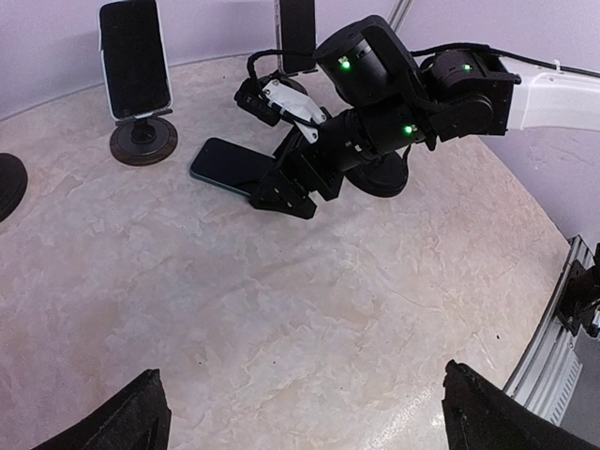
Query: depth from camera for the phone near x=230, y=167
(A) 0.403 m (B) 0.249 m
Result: (A)
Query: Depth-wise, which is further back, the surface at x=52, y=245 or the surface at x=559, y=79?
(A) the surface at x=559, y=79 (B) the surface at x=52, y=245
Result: (B)
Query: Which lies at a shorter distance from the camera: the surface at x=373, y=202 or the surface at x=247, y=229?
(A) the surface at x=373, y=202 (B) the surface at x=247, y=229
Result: (B)
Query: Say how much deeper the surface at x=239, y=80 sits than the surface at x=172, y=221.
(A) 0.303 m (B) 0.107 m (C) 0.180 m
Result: (C)
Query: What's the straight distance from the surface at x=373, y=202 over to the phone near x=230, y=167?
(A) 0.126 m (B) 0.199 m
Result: (B)
